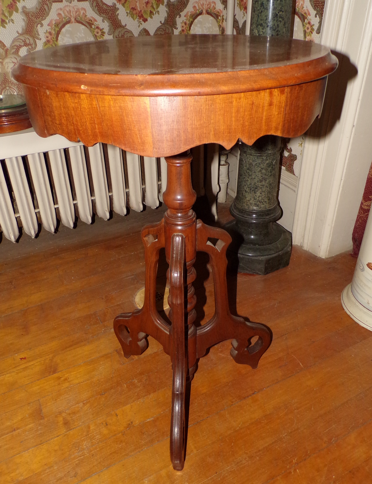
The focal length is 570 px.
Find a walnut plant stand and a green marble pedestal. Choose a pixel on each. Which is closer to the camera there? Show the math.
Walnut plant stand: pixel (169, 128), depth ≈ 82.8 cm
Green marble pedestal: pixel (258, 211), depth ≈ 151.7 cm
Depths: 82.8 < 151.7
Answer: walnut plant stand
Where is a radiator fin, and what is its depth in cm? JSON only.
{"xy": [62, 187], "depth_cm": 161.6}
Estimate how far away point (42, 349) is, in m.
1.32
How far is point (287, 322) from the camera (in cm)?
138.8
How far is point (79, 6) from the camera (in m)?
1.48
